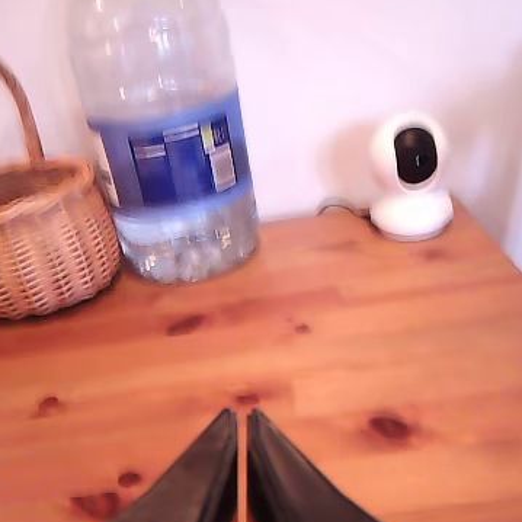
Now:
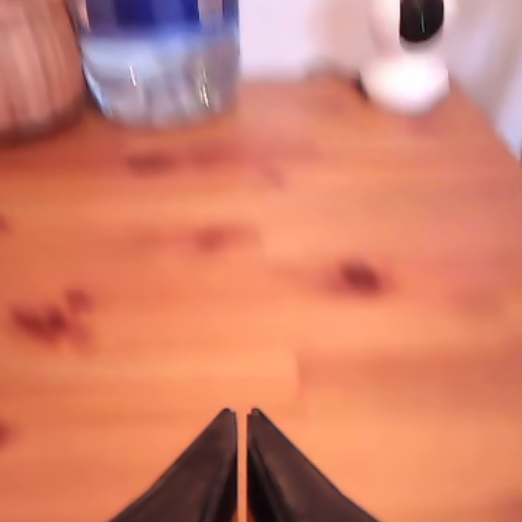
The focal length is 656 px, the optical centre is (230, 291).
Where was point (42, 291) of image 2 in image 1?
[95, 464]
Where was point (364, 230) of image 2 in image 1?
[388, 369]
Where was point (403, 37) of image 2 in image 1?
[402, 179]
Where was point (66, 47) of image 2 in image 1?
[101, 223]
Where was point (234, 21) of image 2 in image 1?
[247, 179]
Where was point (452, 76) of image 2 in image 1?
[456, 200]
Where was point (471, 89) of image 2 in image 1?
[477, 209]
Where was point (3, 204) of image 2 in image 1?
[55, 376]
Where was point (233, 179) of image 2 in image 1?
[261, 328]
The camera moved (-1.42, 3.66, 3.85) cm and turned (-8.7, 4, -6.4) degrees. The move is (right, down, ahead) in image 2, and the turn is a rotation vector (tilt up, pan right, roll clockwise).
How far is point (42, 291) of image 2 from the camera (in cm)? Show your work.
Same point in image 1: (95, 464)
Lens distortion: small
Without the rotation = (95, 464) rotated by (8.7, -4, 6.4) degrees = (38, 345)
Parallax in y = 345 - 291 = 54 px
Pixels from centre = 345 - 291 = 54 px
Depth = (focal length × move down - pixels from centre × move ahead) / parallax = (656 × 3.66 - 54 × 3.85) / 54 = (2400.96 - 207.9) / 54 = 2193.06 / 54 = 40.6 cm
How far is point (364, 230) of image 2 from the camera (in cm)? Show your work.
Same point in image 1: (388, 369)
Lens distortion: small
Without the rotation = (388, 369) rotated by (8.7, -4, 6.4) degrees = (335, 283)
Parallax in y = 283 - 230 = 53 px
Pixels from centre = 283 - 291 = -8 px
Depth = (focal length × move down - pixels from centre × move ahead) / parallax = (656 × 3.66 - (-8) × 3.85) / 53 = (2400.96 - (-30.8)) / 53 = 2431.76 / 53 = 45.9 cm
